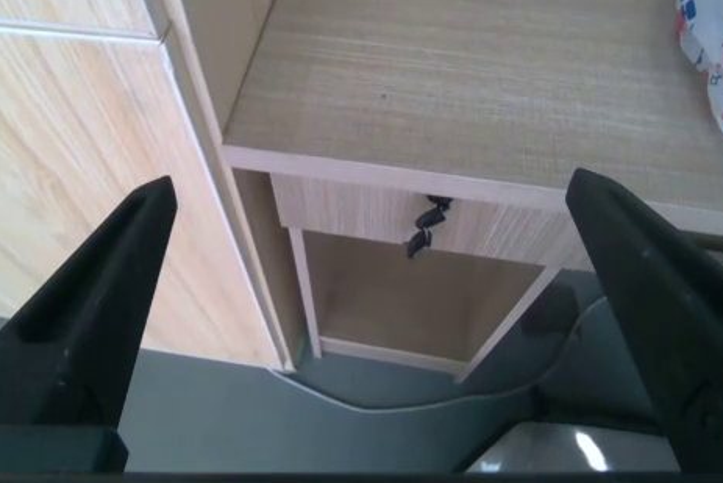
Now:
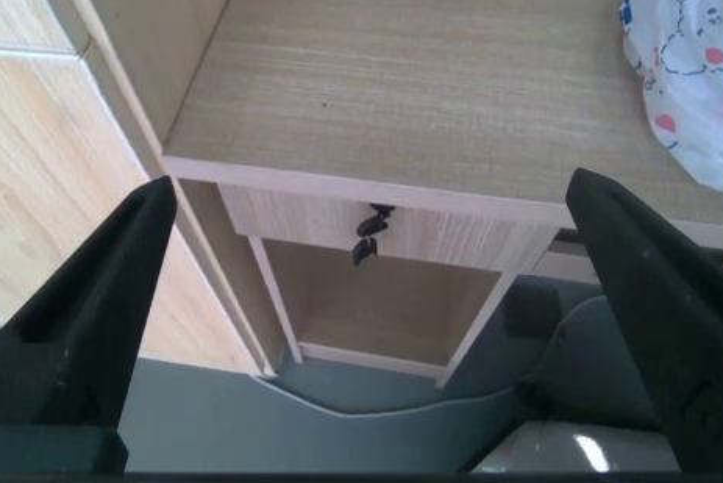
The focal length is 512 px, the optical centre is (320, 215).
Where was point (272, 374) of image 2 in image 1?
[291, 369]
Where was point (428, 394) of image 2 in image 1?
[446, 390]
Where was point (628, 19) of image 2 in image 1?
[691, 14]
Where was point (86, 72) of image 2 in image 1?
[164, 57]
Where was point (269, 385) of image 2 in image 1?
[287, 379]
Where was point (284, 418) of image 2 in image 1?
[304, 413]
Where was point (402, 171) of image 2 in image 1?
[467, 163]
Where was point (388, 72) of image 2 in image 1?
[445, 65]
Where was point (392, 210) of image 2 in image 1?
[450, 202]
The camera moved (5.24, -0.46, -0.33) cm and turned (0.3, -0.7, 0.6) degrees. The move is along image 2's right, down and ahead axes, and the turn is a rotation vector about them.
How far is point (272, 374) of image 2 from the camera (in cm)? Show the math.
Match in image 1: (291, 369)
Lens distortion: small
Without the rotation = (291, 369) rotated by (-0.3, 0.7, -0.6) degrees = (299, 372)
Parallax in x = 299 - 272 = 27 px
Pixels from centre = 299 - 320 = -21 px
Depth = (focal length * move right - pixels from centre * move ahead) / parallax = (512 * 5.24 - (-21) * (-0.33)) / 27 = (2682.88 - 6.93) / 27 = 2675.95 / 27 = 99.1 cm
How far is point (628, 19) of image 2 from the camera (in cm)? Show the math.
Match in image 1: (691, 14)
Lens distortion: small
Without the rotation = (691, 14) rotated by (-0.3, 0.7, -0.6) degrees = (698, 11)
Parallax in x = 698 - 628 = 70 px
Pixels from centre = 698 - 320 = 378 px
Depth = (focal length * move right - pixels from centre * move ahead) / parallax = (512 * 5.24 - 378 * (-0.33)) / 70 = (2682.88 - (-124.74)) / 70 = 2807.62 / 70 = 40.1 cm
